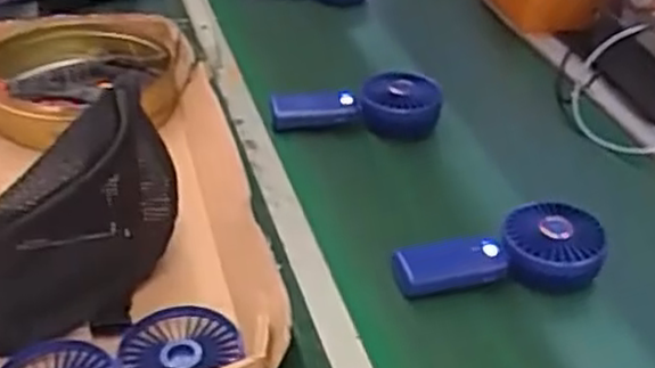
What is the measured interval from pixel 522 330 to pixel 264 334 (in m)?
0.22

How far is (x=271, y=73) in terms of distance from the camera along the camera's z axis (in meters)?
1.20

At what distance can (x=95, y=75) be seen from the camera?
2.770 ft

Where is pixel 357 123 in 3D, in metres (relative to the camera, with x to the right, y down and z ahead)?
(0.032, -0.063, 0.888)

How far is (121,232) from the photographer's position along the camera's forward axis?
2.068 feet

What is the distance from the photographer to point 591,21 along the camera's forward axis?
1.12m

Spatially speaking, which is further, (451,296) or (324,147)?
(324,147)

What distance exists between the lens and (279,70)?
1197mm

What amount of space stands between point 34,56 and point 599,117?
61.5cm

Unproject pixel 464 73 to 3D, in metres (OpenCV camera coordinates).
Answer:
(0.182, -0.146, 1.120)

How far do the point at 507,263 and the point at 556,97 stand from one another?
0.38 meters

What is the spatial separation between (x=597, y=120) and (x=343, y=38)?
0.39m

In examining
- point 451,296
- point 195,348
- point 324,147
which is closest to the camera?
point 195,348

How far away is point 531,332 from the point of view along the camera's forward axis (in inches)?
26.00

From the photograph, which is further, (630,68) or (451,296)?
(630,68)

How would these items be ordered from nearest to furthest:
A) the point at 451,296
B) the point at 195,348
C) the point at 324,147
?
1. the point at 195,348
2. the point at 451,296
3. the point at 324,147

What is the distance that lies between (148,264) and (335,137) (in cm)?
29.9

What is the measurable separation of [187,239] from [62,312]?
0.569 feet

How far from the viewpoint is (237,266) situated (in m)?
0.63

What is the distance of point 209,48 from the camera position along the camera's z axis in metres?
1.02

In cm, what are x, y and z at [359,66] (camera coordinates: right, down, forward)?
(4.5, -16.3, 118.4)

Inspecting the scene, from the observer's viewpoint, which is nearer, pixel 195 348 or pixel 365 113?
pixel 195 348

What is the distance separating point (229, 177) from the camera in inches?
28.50
